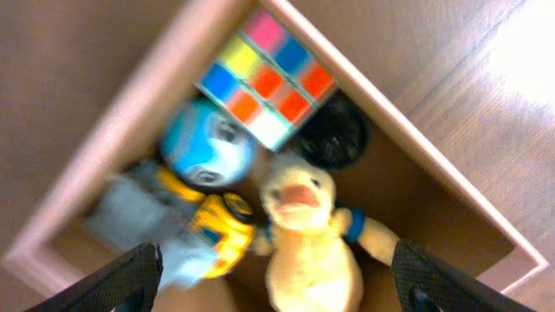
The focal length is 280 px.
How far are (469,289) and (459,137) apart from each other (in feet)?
0.611

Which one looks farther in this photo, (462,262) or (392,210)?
(392,210)

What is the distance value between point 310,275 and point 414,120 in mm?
138

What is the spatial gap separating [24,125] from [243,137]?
0.694ft

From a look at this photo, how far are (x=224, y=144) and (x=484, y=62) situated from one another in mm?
193

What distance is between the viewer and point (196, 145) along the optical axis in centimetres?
16.9

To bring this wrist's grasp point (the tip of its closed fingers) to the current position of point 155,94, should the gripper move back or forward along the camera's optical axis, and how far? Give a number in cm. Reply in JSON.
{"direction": "forward", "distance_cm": 3.8}

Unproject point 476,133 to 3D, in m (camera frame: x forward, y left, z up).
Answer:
(0.212, -0.151, 0.018)

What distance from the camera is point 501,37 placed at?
19.5cm

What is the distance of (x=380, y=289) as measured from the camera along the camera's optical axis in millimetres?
186

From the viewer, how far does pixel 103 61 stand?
0.222 meters

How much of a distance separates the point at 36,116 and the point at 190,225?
0.595 ft

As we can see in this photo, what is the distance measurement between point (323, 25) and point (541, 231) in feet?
0.793

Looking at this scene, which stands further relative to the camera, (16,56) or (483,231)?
(16,56)

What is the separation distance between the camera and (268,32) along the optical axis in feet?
0.503

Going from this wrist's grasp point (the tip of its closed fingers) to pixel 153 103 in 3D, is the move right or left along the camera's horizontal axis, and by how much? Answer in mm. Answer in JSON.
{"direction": "left", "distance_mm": 60}

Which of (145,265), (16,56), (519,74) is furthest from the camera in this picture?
(16,56)

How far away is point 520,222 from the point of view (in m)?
0.227

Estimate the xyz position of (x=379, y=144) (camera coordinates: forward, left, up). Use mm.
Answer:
(218, -78, 10)

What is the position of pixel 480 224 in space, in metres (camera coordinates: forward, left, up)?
(0.158, -0.115, -0.038)

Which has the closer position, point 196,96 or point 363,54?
point 196,96

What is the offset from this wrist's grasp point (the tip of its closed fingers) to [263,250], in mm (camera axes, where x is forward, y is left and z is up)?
(118, 11, -37)

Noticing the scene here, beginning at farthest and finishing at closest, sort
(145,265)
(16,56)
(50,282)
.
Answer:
(16,56) → (50,282) → (145,265)

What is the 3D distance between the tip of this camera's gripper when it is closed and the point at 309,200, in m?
0.086

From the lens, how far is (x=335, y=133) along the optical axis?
0.636 ft

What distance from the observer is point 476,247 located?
0.492ft

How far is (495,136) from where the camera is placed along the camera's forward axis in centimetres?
21.2
